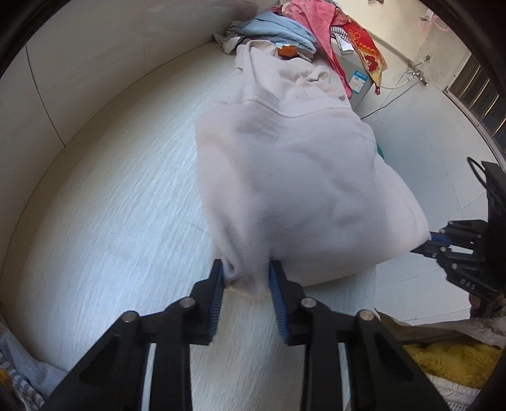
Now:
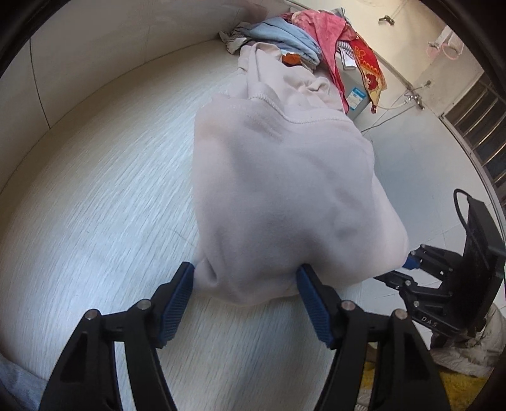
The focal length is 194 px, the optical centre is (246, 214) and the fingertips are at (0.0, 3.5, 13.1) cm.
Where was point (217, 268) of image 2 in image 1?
[233, 262]
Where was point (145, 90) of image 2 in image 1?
[149, 101]
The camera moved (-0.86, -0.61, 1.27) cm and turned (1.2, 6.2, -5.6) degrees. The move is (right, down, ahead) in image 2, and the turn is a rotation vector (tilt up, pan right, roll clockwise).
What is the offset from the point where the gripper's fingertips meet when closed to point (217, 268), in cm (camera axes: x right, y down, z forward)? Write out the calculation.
Same point in image 1: (233, 262)
Lens distortion: small
With the camera's turn undone = (233, 262) rotated by (-1.2, -6.2, 5.6) degrees = (207, 264)
Parallax in x = 207 − 217 = -10 px
Pixels from centre = 207 − 246 = -39 px
Depth = (focal length × move right − pixels from centre × move ahead) ÷ parallax = (194 × (-0.86) − (-39) × 1.27) ÷ (-10) = (-166.84 − (-49.53)) ÷ (-10) = -117.31 ÷ (-10) = 11.7 cm
Right of the camera = (x − centre x) × depth ÷ focal length = (217 − 246) × 11.7 ÷ 194 = -1.7 cm
Down from the camera = (y − centre y) × depth ÷ focal length = (268 − 214) × 11.7 ÷ 194 = 3.3 cm
Offset = (right, down, depth) − fingertips = (-1.7, 3.3, 11.7) − (0.0, 3.5, 13.1) = (-1.7, -0.2, -1.4) cm
Between the fingers? yes
